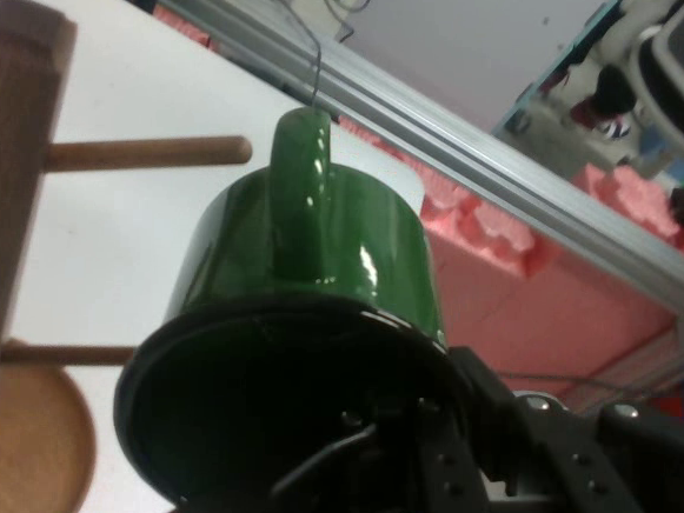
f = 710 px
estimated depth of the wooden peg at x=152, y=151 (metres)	0.203
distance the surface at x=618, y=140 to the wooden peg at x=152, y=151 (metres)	2.431
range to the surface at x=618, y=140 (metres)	2.399
